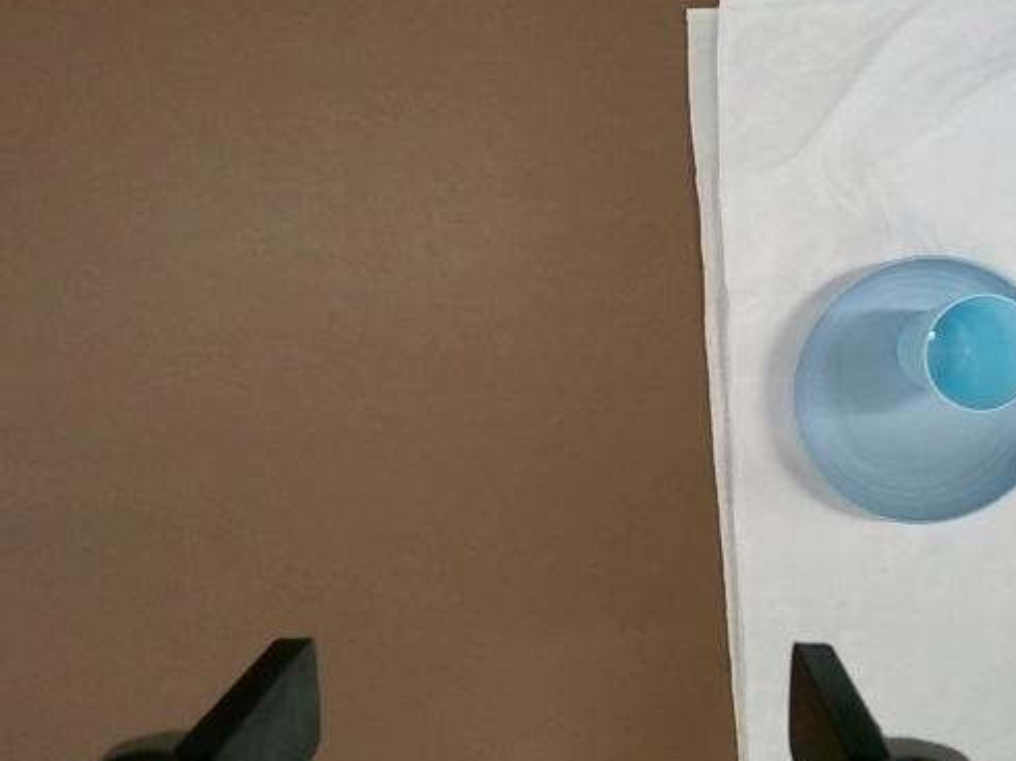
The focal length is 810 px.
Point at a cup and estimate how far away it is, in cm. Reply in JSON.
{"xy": [973, 347], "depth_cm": 57.4}
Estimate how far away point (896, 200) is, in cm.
58.9
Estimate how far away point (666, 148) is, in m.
0.593
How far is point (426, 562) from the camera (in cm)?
64.0
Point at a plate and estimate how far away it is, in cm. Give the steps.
Position in the image: (913, 459)
Edge pixels: (927, 258), (927, 521)
Size in pixels = 521 - 258 = 263 px
Real size ≈ 19.7 cm
Depth = focal length × real size / size in pixels = 810 × 19.7 / 263 = 60.7 cm
